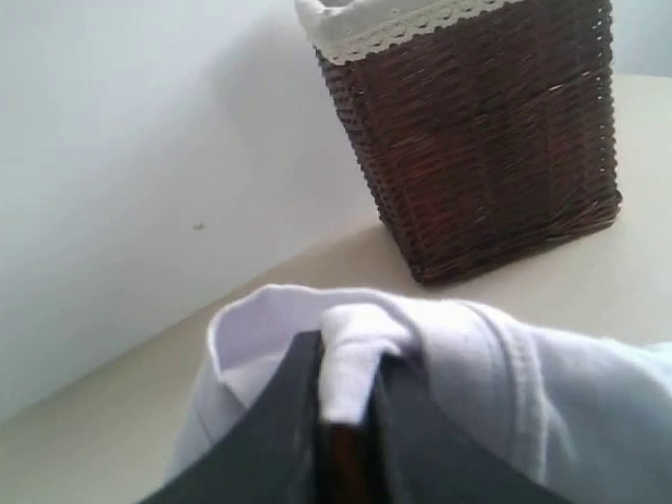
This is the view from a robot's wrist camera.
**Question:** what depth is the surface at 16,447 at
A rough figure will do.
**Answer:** 69 cm or so.

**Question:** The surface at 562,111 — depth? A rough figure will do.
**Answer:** I'd say 59 cm.

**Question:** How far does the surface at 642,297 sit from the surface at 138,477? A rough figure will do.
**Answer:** roughly 56 cm

